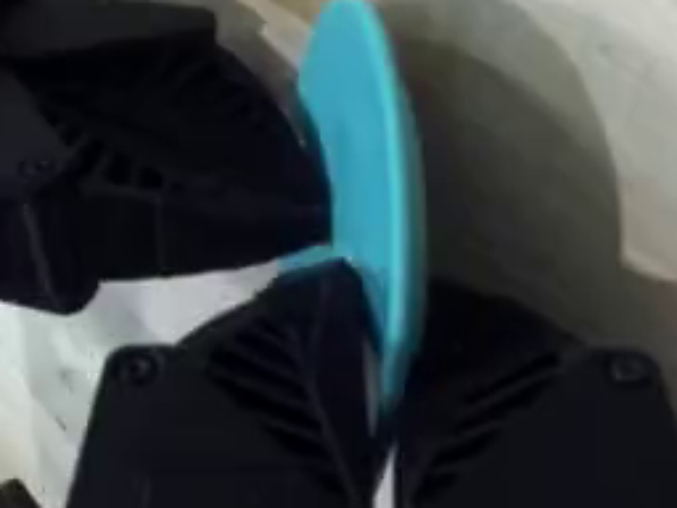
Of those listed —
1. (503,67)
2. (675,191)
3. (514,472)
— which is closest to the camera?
(514,472)

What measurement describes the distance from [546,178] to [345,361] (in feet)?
0.212

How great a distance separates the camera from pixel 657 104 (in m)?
0.181

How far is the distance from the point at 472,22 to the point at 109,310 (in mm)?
205

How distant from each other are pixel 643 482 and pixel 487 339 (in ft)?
0.124

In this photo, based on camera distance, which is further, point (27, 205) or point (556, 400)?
point (27, 205)

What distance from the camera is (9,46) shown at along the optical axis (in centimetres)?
23.8

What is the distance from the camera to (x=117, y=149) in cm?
22.0

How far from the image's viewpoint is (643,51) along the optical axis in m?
0.180

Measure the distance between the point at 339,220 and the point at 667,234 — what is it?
0.067 meters

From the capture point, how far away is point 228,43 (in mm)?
275

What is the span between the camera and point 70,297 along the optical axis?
0.214 meters

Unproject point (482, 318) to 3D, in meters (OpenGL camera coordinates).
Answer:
(0.026, -0.012, -0.173)

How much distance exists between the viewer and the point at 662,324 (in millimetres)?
191

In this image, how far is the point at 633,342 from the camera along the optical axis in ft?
0.646

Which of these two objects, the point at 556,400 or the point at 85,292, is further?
the point at 85,292

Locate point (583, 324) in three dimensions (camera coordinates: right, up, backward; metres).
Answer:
(0.052, -0.015, -0.205)

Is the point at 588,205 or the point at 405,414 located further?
the point at 588,205

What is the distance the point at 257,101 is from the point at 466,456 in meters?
0.119

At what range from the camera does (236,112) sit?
23.5 centimetres

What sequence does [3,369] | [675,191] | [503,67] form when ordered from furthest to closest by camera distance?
[3,369] → [503,67] → [675,191]

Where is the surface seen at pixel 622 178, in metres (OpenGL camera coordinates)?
(0.056, 0.015, -0.190)

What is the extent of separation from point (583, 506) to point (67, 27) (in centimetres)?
17.7
